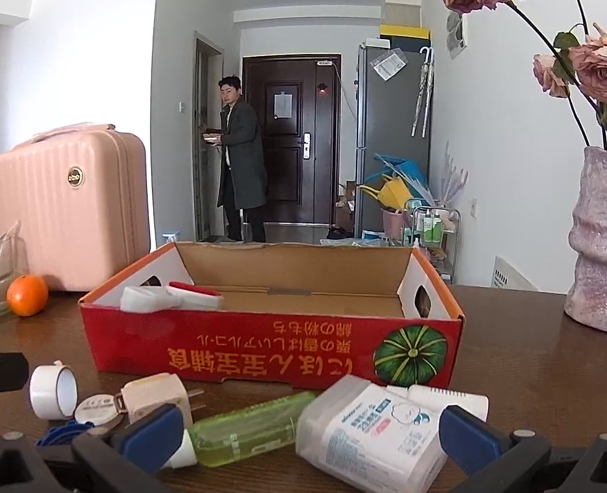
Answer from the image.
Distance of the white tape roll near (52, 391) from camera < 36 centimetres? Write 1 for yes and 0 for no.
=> 1
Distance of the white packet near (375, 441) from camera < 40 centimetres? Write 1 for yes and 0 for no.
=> 1
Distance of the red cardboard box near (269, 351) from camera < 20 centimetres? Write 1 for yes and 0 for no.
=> 0
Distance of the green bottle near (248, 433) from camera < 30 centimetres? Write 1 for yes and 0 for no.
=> 1
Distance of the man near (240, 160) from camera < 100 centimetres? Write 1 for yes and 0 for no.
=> 0
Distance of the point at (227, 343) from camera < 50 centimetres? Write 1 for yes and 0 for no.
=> 1
